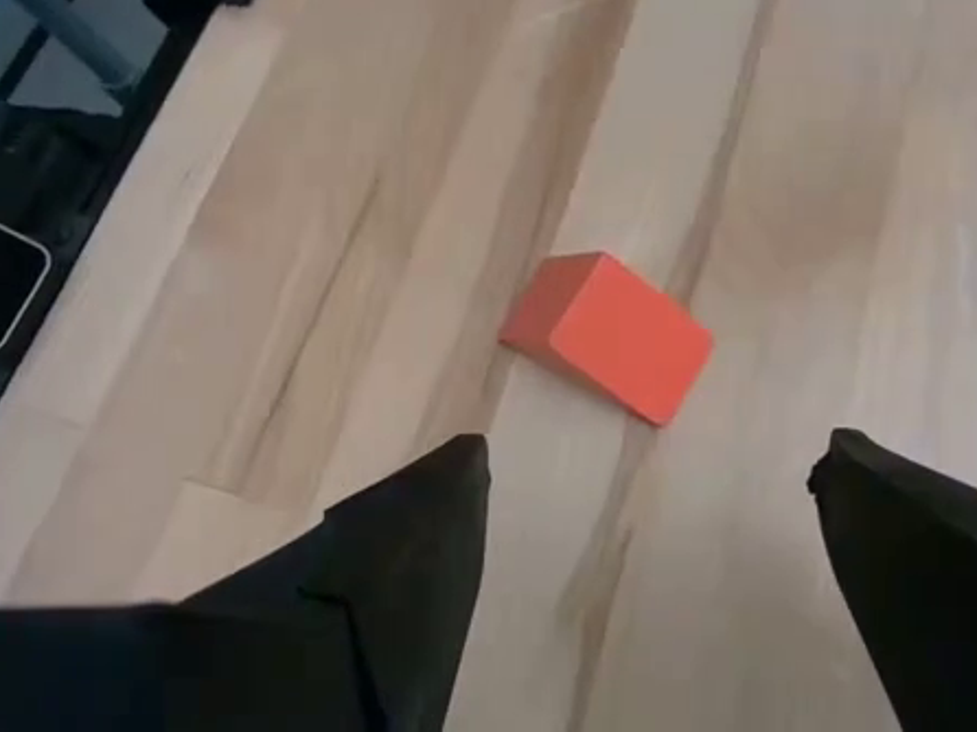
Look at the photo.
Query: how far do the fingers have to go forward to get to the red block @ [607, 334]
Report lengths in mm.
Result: 76 mm
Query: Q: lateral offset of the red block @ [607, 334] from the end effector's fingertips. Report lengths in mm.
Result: Left 6 mm
